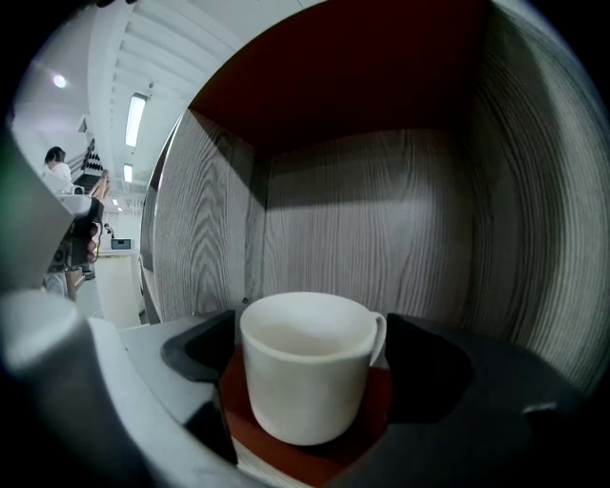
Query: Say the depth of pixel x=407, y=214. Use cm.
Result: 12.3 centimetres
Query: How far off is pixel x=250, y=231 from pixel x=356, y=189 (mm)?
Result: 142 millimetres
